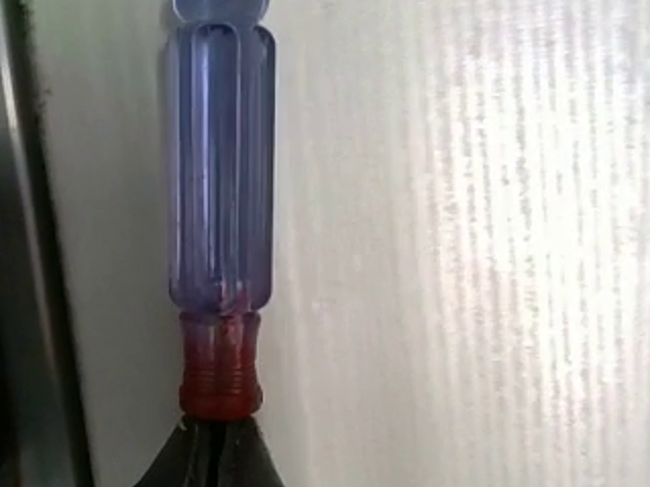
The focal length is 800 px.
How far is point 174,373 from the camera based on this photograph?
0.144 m

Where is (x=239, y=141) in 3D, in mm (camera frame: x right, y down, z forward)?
(-13, -15, 124)

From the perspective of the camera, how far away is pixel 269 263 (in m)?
0.129

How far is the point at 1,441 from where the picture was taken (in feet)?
0.455

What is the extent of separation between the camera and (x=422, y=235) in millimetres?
143

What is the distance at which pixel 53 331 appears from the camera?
0.465 ft

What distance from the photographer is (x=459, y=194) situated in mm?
143

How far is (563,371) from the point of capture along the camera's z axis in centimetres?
14.6

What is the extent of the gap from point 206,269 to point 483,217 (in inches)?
2.00

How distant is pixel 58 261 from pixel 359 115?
0.059 m

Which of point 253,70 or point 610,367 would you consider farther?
point 610,367

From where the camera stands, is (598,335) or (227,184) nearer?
(227,184)

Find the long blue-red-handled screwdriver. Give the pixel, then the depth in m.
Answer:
[221,196], 0.123 m

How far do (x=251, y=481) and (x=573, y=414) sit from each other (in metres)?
0.069

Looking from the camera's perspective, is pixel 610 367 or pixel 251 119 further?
pixel 610 367

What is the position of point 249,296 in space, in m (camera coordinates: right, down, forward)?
(-0.012, 0.008, 0.125)

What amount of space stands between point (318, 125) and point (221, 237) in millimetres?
30

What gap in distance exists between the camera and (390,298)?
14.4 centimetres
